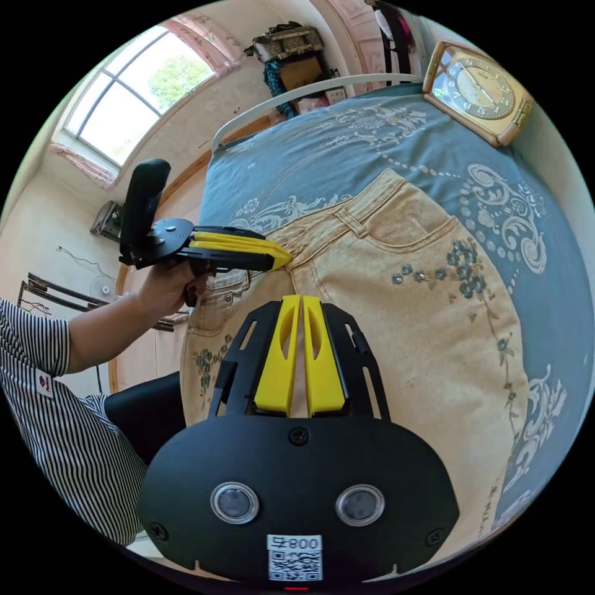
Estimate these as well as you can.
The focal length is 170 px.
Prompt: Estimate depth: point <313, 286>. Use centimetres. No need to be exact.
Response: 23 cm.

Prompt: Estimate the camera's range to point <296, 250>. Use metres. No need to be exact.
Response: Roughly 0.25 m.

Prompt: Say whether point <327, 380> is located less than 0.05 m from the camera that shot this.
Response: no

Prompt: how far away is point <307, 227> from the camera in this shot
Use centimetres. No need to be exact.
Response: Roughly 26 cm.

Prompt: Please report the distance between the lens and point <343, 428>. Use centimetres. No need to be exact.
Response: It's roughly 5 cm from the lens.

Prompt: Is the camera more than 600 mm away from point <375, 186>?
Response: no

